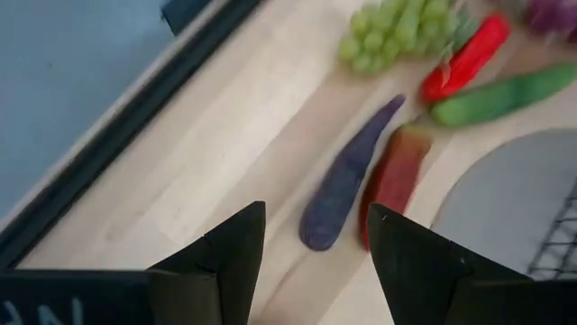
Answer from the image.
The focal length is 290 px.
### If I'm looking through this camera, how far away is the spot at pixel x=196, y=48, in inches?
~10.7 in

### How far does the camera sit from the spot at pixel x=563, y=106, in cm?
~32.3 cm

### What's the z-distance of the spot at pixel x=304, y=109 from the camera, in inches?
~11.4 in

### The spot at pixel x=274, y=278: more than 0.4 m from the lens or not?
no

